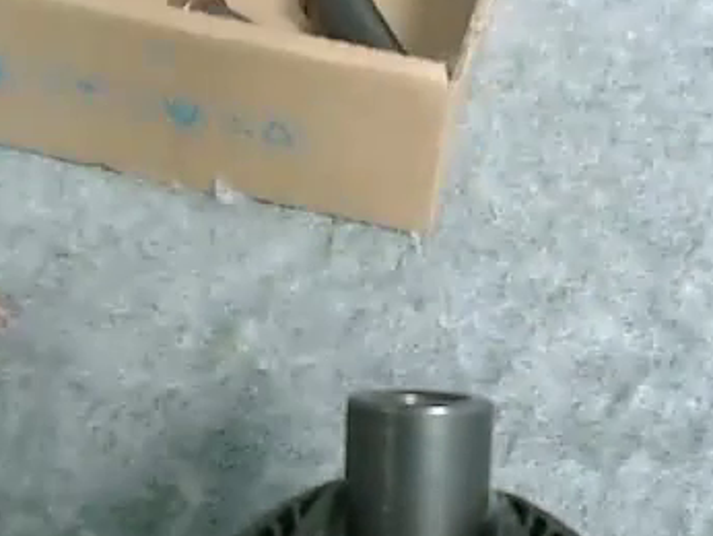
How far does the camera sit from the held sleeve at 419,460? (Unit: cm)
11.4
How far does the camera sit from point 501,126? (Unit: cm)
25.7
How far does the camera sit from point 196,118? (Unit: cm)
22.1
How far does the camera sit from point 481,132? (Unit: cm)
25.5
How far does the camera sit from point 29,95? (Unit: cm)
22.9
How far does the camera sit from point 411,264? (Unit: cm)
22.6
